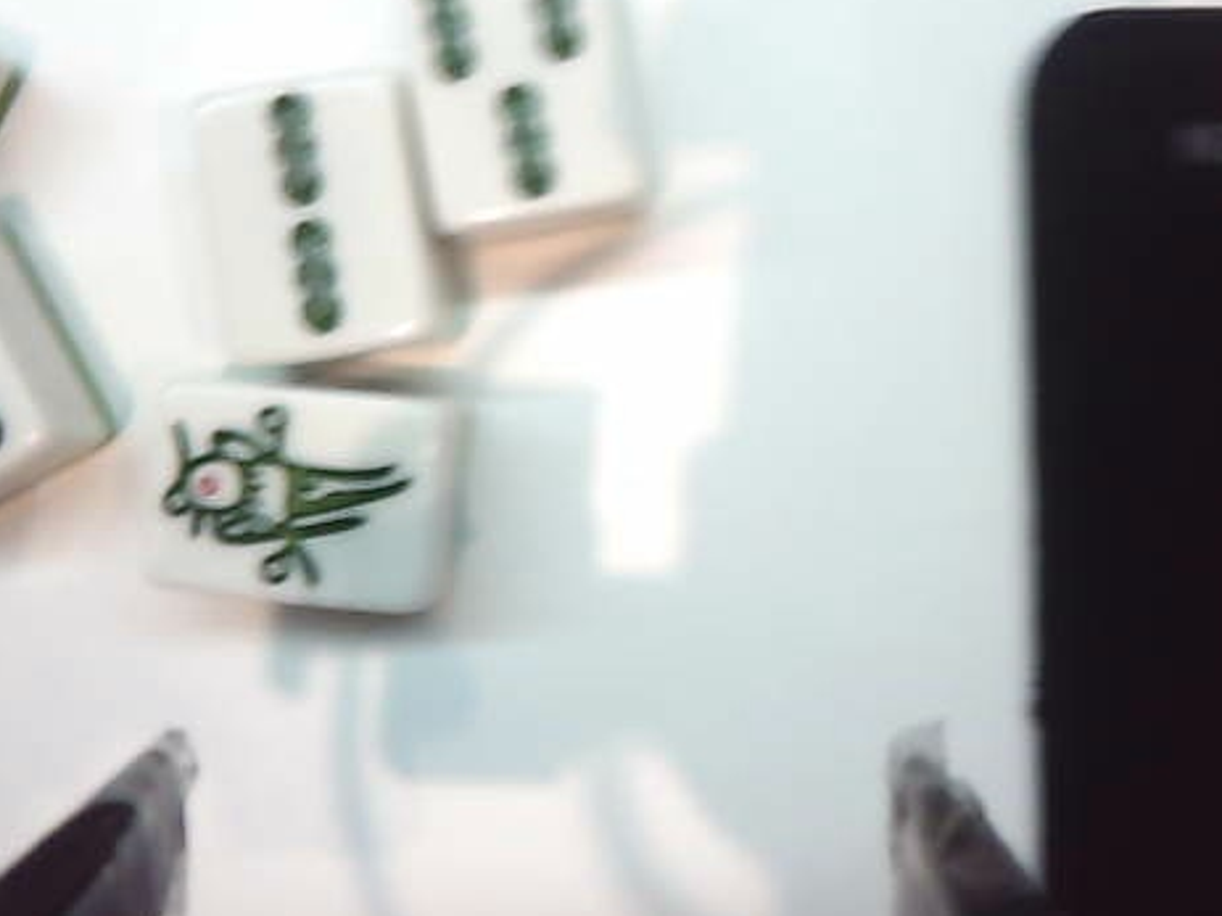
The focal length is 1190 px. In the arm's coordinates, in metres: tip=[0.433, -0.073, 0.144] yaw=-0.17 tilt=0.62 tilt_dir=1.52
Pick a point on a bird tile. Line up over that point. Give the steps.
Bird tile: at (296, 494)
Where the gripper would land: (637, 618)
Gap right in the image ~ -0.051 m
Gap up in the image ~ 0.020 m
Image right, in the arm's axes = (cos(yaw), sin(yaw)) = (cos(-0.17), sin(-0.17)) = (0.986, -0.169)
Image up, in the arm's axes = (-sin(yaw), cos(yaw)) = (0.169, 0.986)
Move = gap right * image right + gap up * image up = -0.051 * (0.986, -0.169) + 0.020 * (0.169, 0.986) = (-0.047, 0.028) m
Goal = tip + move = (0.433, -0.073) + (-0.047, 0.028) = (0.386, -0.045) m
Length of the move = sqrt((-0.047)**2 + 0.028**2) = 0.055 m
Lined up to begin with (within 0.02 m)? 0.055 >= 0.02, so no
